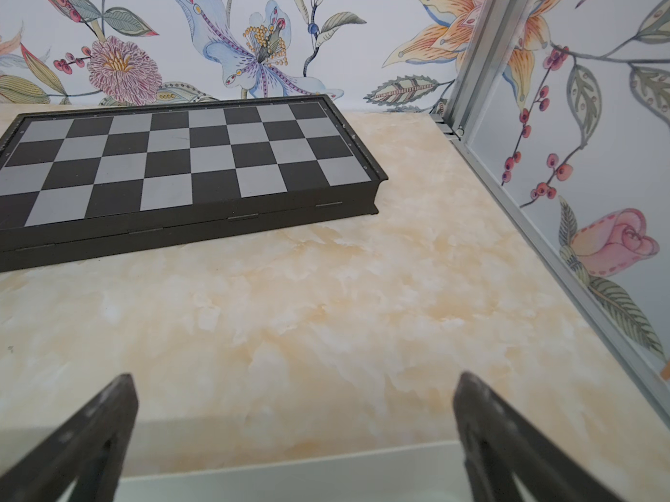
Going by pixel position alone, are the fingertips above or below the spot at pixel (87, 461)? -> above
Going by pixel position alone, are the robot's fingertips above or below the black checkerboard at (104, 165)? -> below
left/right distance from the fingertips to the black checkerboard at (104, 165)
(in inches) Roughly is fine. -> 6 inches to the left
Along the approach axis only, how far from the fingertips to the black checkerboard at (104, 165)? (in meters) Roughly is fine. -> 0.19 meters
